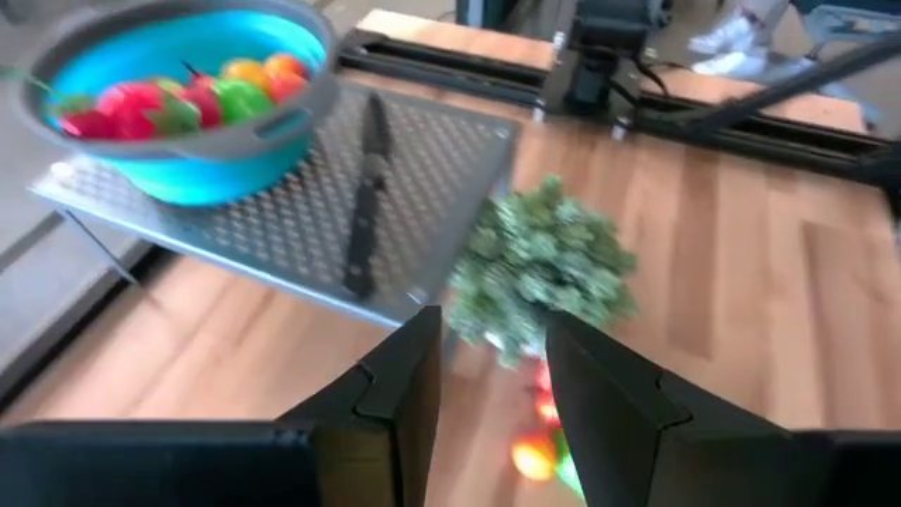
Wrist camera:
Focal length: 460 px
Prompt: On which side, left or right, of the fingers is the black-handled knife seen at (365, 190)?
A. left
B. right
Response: A.

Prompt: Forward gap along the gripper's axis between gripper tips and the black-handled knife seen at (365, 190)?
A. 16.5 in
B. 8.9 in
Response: B.

